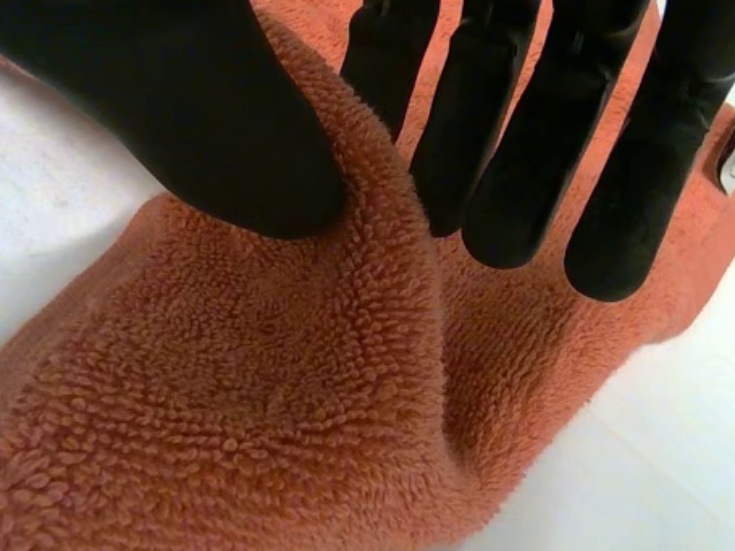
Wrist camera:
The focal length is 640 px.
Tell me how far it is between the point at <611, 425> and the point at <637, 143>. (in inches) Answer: I get 3.3 in.
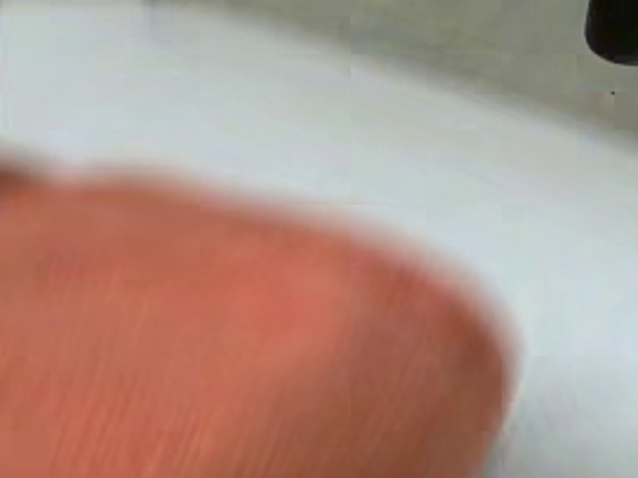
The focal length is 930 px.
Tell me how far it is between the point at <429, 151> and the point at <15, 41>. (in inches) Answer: I get 11.7 in.
